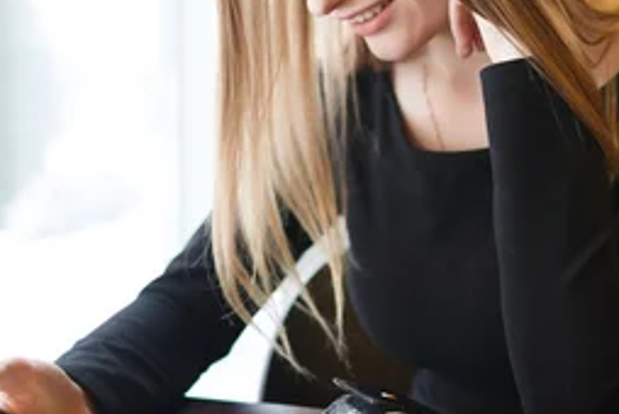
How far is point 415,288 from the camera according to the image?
48.5 inches

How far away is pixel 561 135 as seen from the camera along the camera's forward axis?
99 centimetres

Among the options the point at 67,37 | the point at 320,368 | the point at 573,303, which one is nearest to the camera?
the point at 573,303

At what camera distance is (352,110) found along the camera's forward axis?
1354 mm

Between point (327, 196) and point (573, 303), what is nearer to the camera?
point (573, 303)

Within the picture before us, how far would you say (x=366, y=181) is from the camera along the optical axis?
1.31 meters

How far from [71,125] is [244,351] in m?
0.45

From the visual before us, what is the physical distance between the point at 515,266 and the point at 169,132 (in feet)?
3.84

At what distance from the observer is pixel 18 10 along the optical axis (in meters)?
1.78

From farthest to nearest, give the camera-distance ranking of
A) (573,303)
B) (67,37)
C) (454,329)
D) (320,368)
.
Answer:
(67,37), (320,368), (454,329), (573,303)

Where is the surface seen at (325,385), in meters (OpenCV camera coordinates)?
(0.02, 0.20, 1.43)

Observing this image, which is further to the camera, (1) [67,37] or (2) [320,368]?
(1) [67,37]

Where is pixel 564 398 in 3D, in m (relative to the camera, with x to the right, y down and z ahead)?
(0.19, 0.14, 0.98)

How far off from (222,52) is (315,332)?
354 mm

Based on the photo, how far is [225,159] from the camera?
1259mm

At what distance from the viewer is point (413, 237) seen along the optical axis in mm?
1241

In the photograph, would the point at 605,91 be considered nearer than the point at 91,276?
Yes

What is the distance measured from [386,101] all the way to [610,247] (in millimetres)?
401

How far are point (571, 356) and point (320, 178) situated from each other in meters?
0.42

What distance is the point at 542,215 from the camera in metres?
0.98

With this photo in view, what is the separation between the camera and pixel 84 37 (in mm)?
1922

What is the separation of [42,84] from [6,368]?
0.93 meters

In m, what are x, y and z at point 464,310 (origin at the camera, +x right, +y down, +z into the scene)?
(0.14, 0.10, 1.20)
